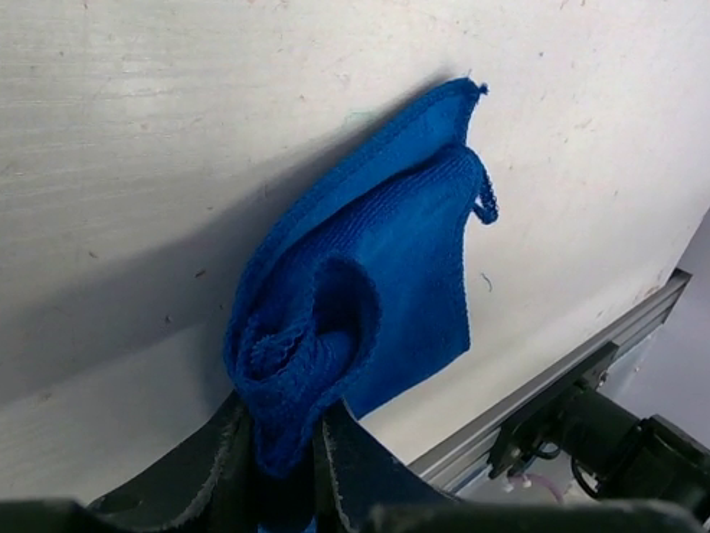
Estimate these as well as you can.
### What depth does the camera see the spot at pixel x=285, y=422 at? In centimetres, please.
about 12 cm

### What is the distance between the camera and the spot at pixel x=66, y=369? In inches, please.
about 5 in

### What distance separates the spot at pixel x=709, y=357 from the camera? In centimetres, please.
about 71 cm

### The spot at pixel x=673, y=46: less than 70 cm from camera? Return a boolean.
true

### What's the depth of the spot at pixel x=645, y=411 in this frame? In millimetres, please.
about 783 mm

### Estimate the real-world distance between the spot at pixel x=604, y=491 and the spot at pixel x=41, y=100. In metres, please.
about 0.50 m

